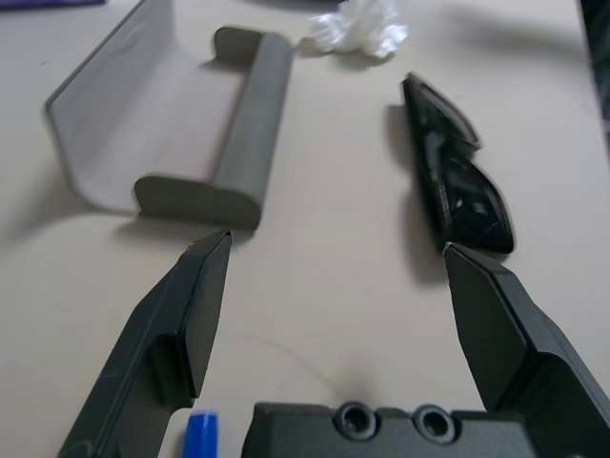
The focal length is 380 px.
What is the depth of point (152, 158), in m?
0.213
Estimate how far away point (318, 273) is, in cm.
18.1
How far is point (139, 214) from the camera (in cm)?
18.9
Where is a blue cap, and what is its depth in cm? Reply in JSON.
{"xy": [202, 429], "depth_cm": 12.6}
